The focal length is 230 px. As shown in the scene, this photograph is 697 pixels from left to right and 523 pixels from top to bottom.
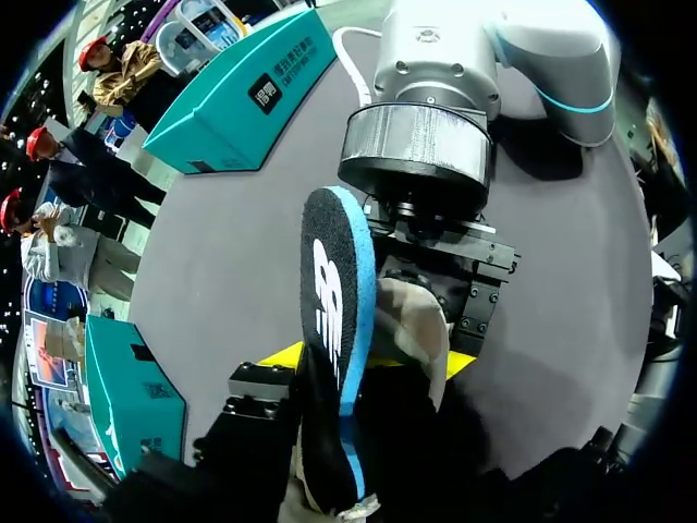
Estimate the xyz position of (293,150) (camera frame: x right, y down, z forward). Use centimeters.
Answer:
(-6.7, -16.0, 30.5)

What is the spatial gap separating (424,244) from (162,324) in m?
0.449

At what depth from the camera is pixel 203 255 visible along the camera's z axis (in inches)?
12.58

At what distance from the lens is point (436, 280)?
18.9 centimetres

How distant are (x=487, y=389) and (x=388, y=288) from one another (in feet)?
0.477

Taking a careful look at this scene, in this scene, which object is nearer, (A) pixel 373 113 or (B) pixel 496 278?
(A) pixel 373 113

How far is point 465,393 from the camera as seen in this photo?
0.151m

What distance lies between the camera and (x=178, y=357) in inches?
11.40

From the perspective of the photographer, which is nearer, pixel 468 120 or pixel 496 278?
pixel 468 120

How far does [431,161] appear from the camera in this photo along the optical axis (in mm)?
64

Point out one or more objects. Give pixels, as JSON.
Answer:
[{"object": "black insole", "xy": [331, 316]}]

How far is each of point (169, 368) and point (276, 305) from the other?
10.98 inches

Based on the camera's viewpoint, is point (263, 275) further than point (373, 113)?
Yes

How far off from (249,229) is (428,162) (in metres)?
0.271

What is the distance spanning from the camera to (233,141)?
26.4cm

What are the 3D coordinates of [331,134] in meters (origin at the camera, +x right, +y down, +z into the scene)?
(-0.011, -0.175, 0.286)

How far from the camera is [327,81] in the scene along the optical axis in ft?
1.111

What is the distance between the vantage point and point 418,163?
0.065 meters
